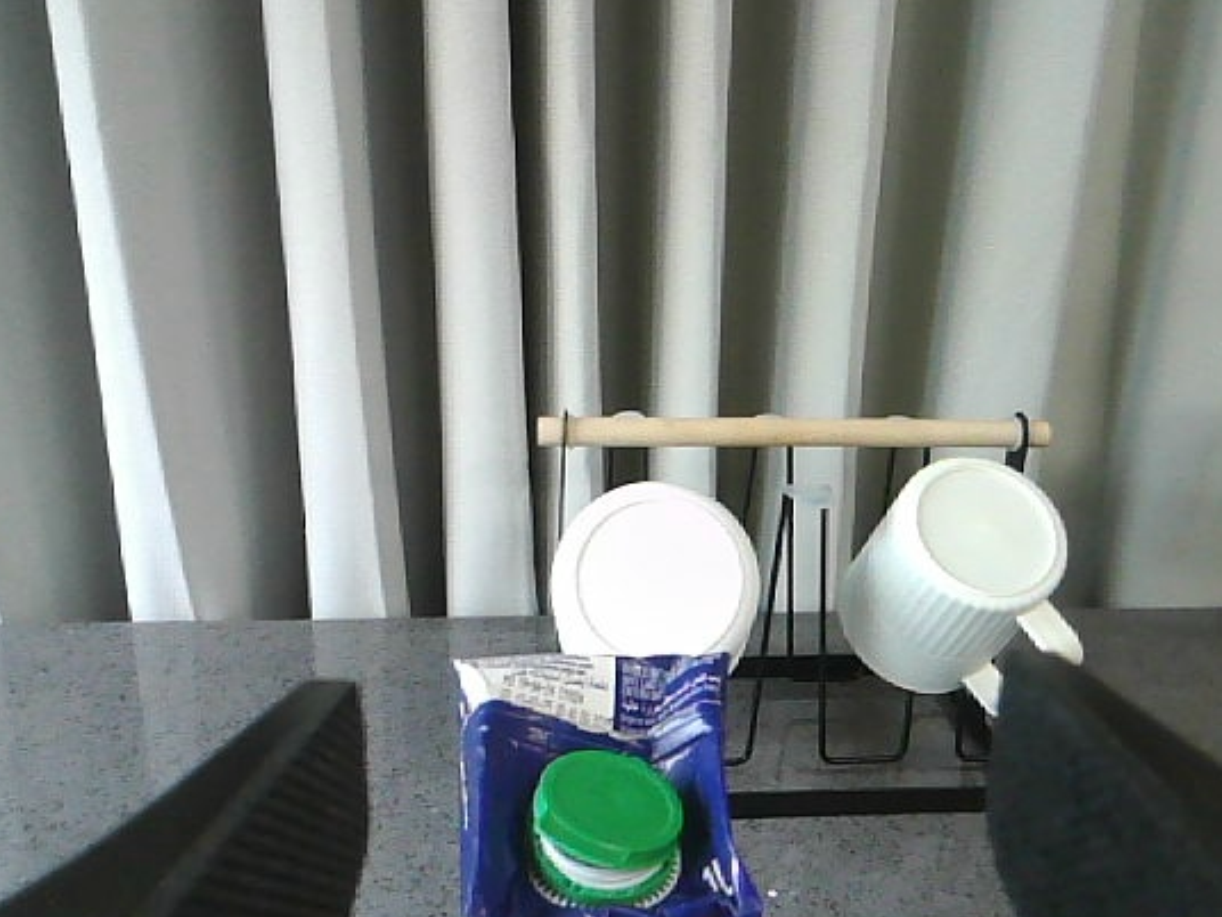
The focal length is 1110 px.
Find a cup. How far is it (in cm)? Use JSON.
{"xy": [958, 569], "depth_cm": 47.4}
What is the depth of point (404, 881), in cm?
48.4
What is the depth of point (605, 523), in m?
0.462
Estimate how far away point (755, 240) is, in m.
0.651
